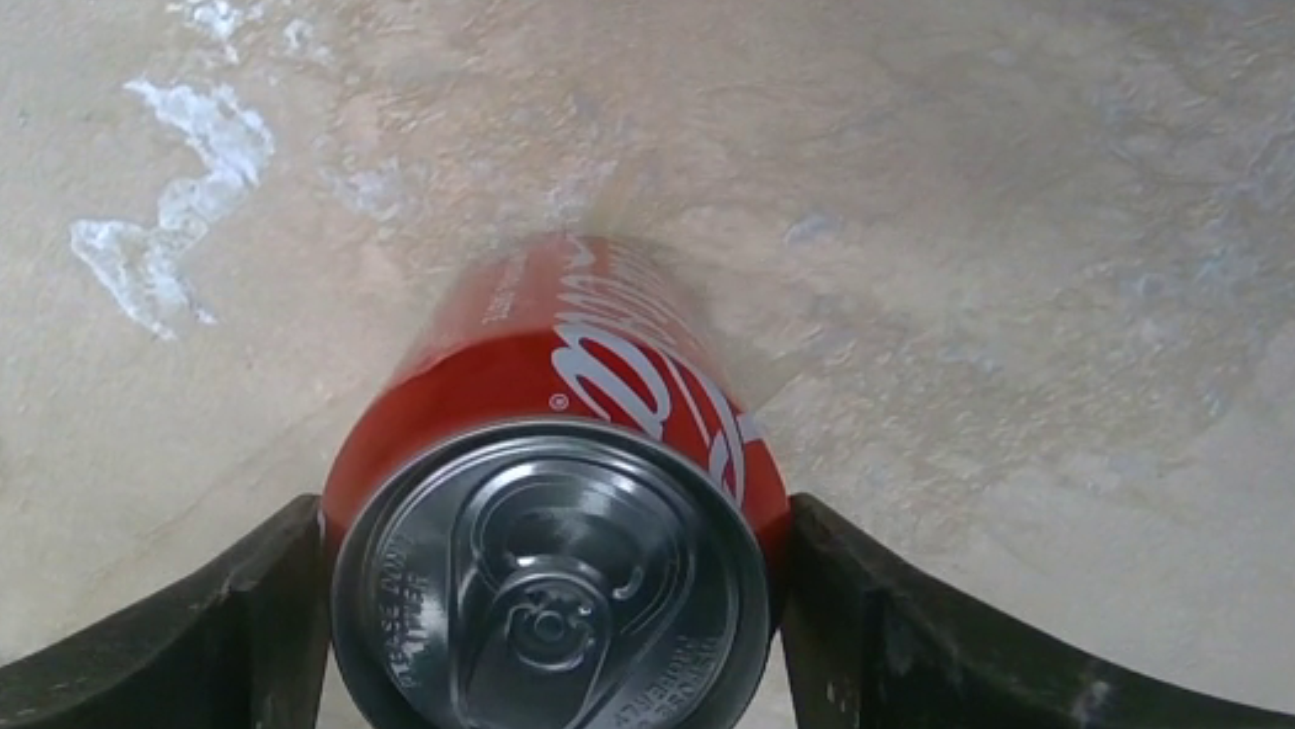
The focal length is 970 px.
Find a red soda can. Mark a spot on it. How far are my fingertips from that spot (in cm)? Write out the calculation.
Where the fingertips would meet: pixel (558, 512), depth ≈ 15.0 cm
Red soda can: pixel (557, 508), depth ≈ 11.2 cm
Ahead = object depth − fingertip depth = 11.2 − 15.0 = -3.8 cm
Right of the fingertips ≈ 0.0 cm
Down from the fingertips ≈ -0.4 cm
Straight-line distance = √(ahead² + right² + down²) = √((-3.8)² + 0.0² + (-0.4)²) = 3.8 cm
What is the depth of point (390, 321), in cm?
22.7
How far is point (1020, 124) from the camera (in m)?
0.206
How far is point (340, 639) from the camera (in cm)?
11.8
